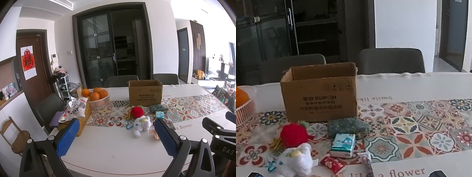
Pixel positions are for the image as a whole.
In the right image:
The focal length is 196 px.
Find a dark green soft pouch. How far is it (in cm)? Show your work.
Pixel: (349, 128)
Edges: (327, 129), (370, 127)
Size in pixels = sqrt((370 - 327)^2 + (129 - 127)^2) = 43 px
Real size ≈ 12.6 cm
Distance from the camera = focal length * real size / size in pixels = 196 * 12.6 / 43 = 57.4 cm
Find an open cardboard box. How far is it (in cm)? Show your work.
Pixel: (320, 91)
Edges: (282, 96), (356, 90)
Size in pixels = sqrt((356 - 282)^2 + (96 - 90)^2) = 74 px
Real size ≈ 22.9 cm
Distance from the camera = focal length * real size / size in pixels = 196 * 22.9 / 74 = 60.7 cm
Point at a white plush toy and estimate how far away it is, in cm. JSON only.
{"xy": [293, 164], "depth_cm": 42.3}
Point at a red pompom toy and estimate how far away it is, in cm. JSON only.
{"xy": [293, 134], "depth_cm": 50.9}
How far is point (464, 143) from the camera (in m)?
0.50
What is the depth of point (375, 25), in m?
1.58
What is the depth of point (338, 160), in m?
0.49
